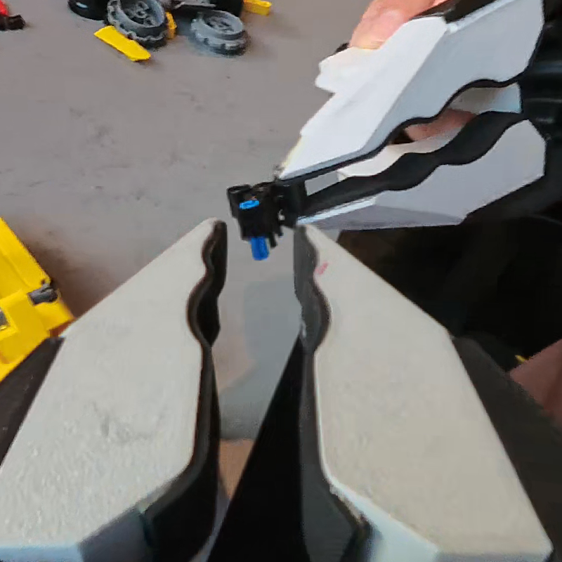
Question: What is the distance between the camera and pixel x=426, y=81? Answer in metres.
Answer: Close to 0.164m.

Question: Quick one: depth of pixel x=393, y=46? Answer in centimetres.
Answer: That's 16.4cm.

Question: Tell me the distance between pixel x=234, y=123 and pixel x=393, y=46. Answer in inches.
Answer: Roughly 7.7in.

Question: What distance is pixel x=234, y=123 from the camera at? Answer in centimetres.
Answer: Somewhere near 34.7cm.

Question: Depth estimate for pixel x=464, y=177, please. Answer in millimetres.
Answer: I'd estimate 184mm.

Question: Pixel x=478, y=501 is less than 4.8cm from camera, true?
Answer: no

